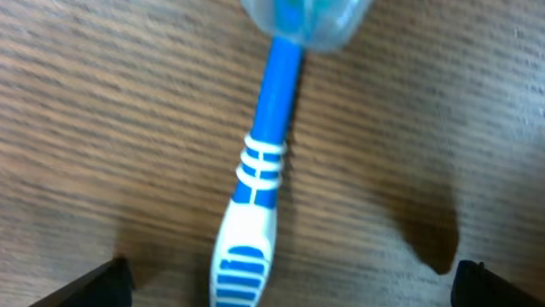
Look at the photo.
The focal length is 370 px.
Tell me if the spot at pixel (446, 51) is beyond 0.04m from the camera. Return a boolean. True
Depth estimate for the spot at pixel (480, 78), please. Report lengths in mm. 72mm.
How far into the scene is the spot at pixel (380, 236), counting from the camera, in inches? 3.6in.
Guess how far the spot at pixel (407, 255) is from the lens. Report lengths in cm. 9.5cm.
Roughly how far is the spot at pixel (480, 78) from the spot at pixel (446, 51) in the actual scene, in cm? 1.0cm.
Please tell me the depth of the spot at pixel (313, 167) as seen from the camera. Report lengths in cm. 8.3cm.
